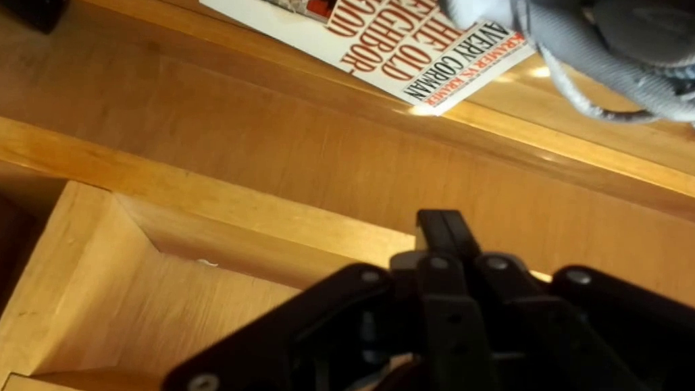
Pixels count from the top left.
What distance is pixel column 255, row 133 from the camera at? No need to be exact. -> The camera is separated from pixel column 255, row 133 by 38 cm.
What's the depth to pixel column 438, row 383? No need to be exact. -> Measured from the camera, pixel column 438, row 383 is 8 cm away.
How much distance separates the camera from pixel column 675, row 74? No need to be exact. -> The range from the camera to pixel column 675, row 74 is 15 cm.
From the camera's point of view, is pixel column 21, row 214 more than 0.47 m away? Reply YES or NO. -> NO
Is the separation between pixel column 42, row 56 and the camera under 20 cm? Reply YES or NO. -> NO
